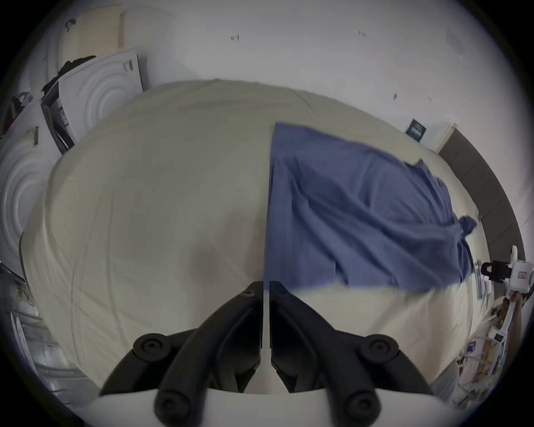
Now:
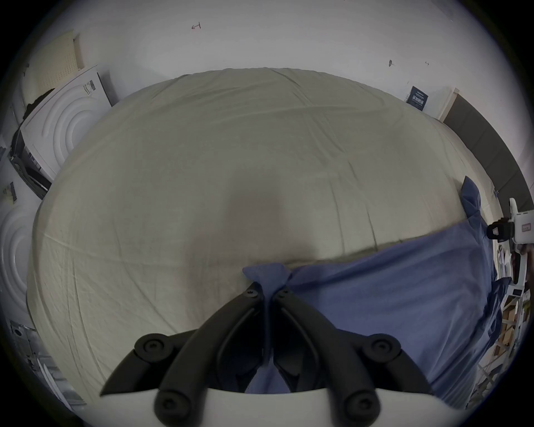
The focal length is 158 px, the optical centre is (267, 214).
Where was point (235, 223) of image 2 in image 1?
[263, 160]
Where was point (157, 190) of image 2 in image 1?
[212, 138]
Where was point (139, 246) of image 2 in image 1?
[196, 162]
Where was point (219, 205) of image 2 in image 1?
[254, 151]
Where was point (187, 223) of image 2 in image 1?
[234, 155]
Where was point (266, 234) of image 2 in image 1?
[280, 168]
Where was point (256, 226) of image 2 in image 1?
[275, 163]
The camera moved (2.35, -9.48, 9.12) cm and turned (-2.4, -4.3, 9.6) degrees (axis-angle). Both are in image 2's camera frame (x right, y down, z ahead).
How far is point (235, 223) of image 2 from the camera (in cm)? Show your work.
Match in image 1: (263, 160)
Lens distortion: small
Corrected for the turn = (263, 160) rotated by (2.4, 4.3, -9.6) degrees = (265, 153)
Shift in y = 153 − 223 = -70 px
Pixels from centre = 153 − 214 = -61 px
Depth = (focal length × move down − pixels from centre × move ahead) / shift = (158 × (-9.48) − (-61) × 9.12) / (-70) = (-1497.84 − (-556.32)) / (-70) = -941.52 / (-70) = 13.5 cm
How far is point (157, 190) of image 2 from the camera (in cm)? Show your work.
Match in image 1: (212, 138)
Lens distortion: too large to triangulate
Estimated depth ≈ 14.3 cm
